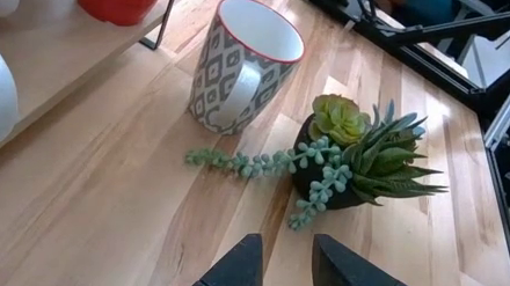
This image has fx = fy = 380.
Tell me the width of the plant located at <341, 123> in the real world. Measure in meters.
Just about 0.054 m.

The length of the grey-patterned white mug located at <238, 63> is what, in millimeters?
123 mm, roughly.

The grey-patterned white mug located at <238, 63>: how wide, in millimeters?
About 74 mm.

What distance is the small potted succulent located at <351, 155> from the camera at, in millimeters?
I'd estimate 321 mm.

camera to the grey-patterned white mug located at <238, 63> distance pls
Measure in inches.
Approximately 11.7 in.

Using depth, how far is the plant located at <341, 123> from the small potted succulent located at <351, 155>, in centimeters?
approx 3.9 cm

